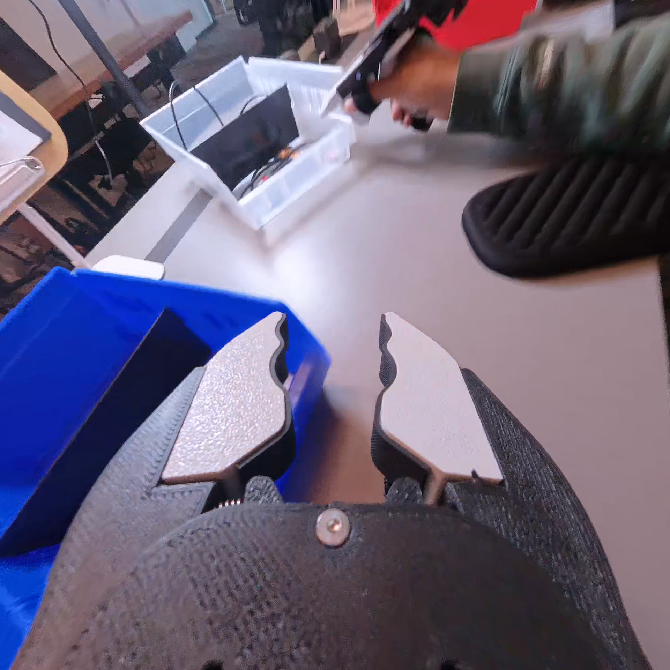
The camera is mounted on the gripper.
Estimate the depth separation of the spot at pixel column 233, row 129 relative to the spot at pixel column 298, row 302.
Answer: 0.107 metres
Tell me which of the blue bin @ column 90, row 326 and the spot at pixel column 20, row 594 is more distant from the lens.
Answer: the blue bin @ column 90, row 326
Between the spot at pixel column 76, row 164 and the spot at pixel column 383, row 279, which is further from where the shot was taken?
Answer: the spot at pixel column 76, row 164
